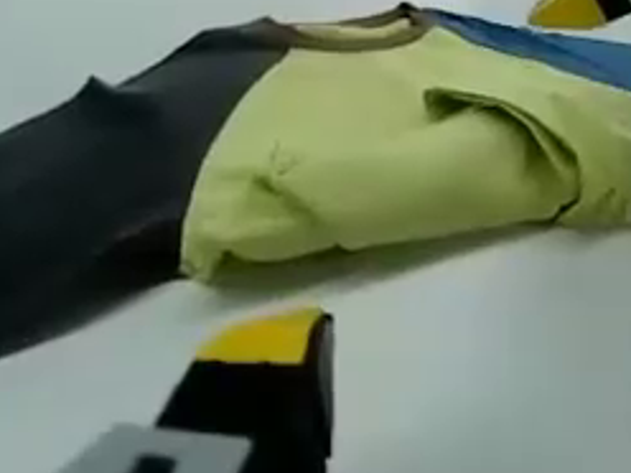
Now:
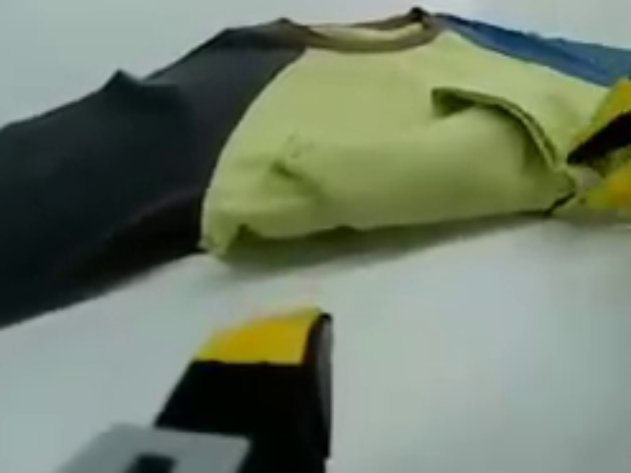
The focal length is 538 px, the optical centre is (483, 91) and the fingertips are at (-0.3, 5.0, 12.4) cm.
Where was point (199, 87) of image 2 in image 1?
[177, 93]
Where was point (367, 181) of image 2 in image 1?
[359, 195]
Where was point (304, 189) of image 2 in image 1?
[291, 207]
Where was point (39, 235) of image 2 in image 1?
[12, 260]
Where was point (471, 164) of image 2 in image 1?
[469, 171]
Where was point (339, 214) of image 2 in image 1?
[330, 233]
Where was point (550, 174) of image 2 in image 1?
[556, 178]
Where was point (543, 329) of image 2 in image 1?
[550, 345]
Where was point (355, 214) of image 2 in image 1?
[347, 232]
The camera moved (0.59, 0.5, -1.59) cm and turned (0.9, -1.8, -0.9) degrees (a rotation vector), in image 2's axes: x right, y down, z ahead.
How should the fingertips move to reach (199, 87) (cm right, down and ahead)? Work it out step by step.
Same point in image 1: (177, 93)
Lens distortion: too large to triangulate
Depth: about 28.5 cm
Right of the camera: about -16.7 cm
Down from the camera: about -0.2 cm
From the fingertips = (right, down, depth) - fingertips = (-16.7, -0.2, 28.5) - (-0.3, 5.0, 12.4) = (-16.4, -5.2, 16.1) cm
Would the fingertips close on that exact spot? no
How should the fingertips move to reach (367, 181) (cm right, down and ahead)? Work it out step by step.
Same point in image 1: (359, 195)
Lens distortion: small
Corrected for the turn = (359, 195) rotated by (-0.9, 1.8, 0.9) degrees = (375, 201)
Parallax in y = 201 - 181 = 20 px
Pixels from centre = 201 - 91 = 110 px
Depth = (focal length * move down - pixels from centre * move ahead) / parallax = (538 * 0.5 - 110 * (-1.59)) / 20 = (269 - (-174.9)) / 20 = 443.9 / 20 = 22.2 cm
Right of the camera: about -4.9 cm
Down from the camera: about 3.9 cm
From the fingertips = (right, down, depth) - fingertips = (-4.9, 3.9, 22.2) - (-0.3, 5.0, 12.4) = (-4.6, -1.1, 9.8) cm
Would the fingertips close on that exact spot? no
